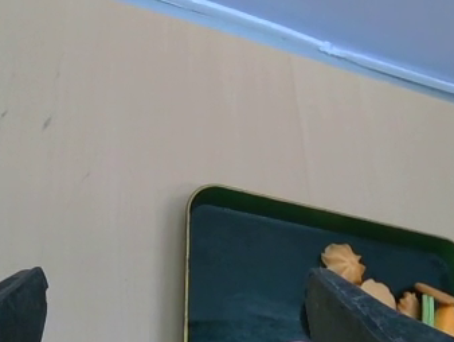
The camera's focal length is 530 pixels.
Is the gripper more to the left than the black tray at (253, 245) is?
Yes.
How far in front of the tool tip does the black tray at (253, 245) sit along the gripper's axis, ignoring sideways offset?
0.188m.
